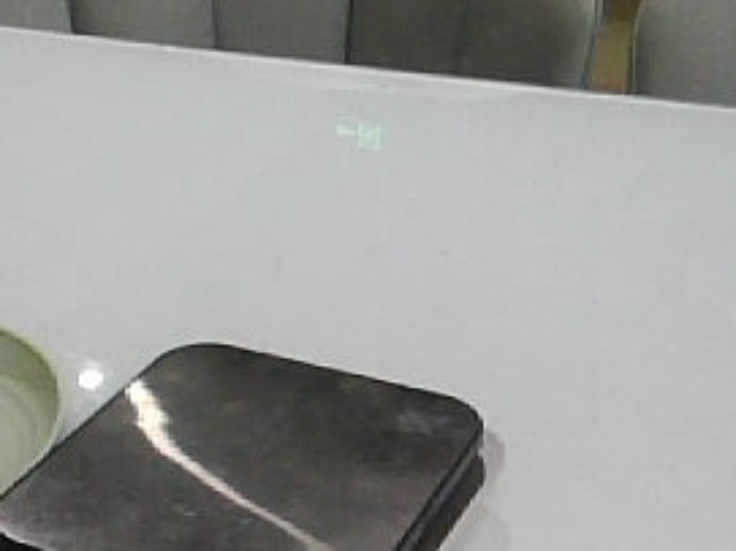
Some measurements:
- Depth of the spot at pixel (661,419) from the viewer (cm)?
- ~56 cm
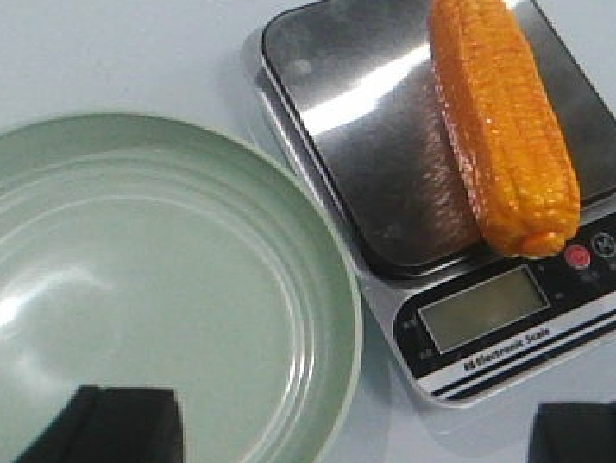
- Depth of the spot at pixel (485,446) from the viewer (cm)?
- ~35 cm
